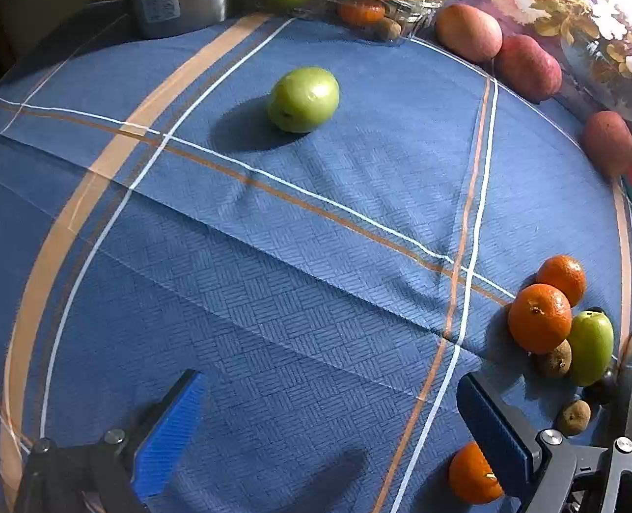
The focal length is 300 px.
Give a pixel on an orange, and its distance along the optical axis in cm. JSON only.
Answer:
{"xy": [471, 475], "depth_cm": 9.9}

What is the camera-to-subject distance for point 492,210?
0.18 meters

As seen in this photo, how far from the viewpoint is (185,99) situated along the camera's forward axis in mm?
177

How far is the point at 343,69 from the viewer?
20.3cm

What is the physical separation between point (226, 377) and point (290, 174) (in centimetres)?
11.1

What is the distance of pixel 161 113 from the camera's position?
17.1 centimetres

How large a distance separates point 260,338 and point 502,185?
0.630 feet

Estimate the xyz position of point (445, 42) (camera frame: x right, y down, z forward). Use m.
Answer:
(0.130, -0.229, 0.235)

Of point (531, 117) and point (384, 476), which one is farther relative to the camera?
point (531, 117)

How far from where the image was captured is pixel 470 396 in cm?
8.9

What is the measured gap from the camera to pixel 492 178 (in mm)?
185

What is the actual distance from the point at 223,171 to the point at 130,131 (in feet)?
0.27

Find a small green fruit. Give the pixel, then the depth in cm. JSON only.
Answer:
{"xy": [304, 98], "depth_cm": 14.8}

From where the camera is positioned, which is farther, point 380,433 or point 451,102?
point 451,102

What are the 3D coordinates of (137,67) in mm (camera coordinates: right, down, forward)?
(-154, -166, 188)

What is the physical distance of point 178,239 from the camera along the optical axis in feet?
0.47

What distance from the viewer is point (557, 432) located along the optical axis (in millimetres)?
56

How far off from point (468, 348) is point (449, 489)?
0.268 feet

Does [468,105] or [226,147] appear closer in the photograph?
[226,147]
